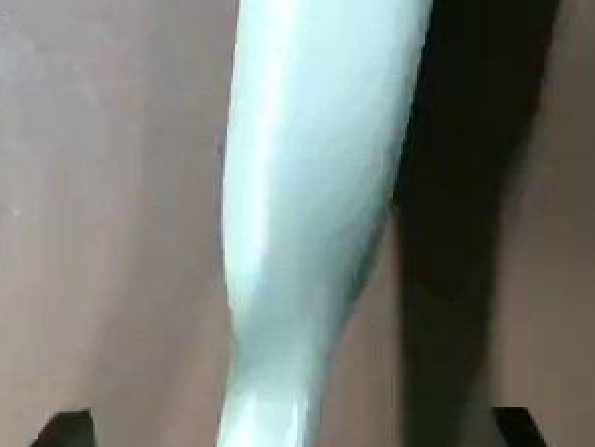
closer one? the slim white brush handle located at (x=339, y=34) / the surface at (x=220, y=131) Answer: The slim white brush handle located at (x=339, y=34).
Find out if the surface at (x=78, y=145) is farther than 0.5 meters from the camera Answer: Nope.
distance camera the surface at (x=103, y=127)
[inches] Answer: 8.8 inches.
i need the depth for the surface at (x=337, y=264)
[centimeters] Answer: 15.5 centimeters.
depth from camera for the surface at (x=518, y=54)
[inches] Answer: 7.8 inches.
